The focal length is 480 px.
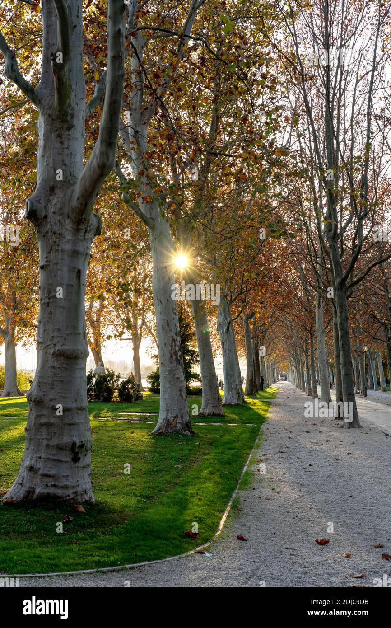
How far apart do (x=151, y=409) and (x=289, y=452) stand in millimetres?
9378

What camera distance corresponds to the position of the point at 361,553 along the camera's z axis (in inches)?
198

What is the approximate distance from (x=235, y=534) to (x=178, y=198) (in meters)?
6.47

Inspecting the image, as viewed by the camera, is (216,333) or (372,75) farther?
(216,333)

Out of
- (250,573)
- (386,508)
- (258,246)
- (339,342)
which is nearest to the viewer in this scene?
(250,573)

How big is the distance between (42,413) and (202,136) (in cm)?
664

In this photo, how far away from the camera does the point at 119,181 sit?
38.8ft

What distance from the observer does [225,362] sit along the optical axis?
75.5ft

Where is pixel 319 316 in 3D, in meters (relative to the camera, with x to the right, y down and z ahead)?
(6.58, 0.11, 25.39)

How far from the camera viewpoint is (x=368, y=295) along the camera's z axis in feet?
98.8

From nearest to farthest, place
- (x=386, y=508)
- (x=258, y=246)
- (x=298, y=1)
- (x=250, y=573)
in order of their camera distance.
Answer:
(x=250, y=573)
(x=386, y=508)
(x=298, y=1)
(x=258, y=246)

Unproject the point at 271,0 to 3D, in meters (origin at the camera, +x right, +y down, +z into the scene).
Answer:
(2.40, -9.96, 15.24)

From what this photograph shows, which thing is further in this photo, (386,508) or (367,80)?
(367,80)

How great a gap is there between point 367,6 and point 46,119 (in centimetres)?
1410

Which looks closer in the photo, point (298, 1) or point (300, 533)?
point (300, 533)

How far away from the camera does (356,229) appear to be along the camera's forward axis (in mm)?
15867

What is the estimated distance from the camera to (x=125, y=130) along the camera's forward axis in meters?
13.0

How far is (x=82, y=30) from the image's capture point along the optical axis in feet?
22.2

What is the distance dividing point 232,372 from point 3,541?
1885 cm

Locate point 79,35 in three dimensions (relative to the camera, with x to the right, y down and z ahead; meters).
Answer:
(-1.60, -3.84, 6.62)

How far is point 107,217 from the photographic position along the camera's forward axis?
16.1 metres

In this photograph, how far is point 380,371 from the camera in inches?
1893

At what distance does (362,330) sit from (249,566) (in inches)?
1274
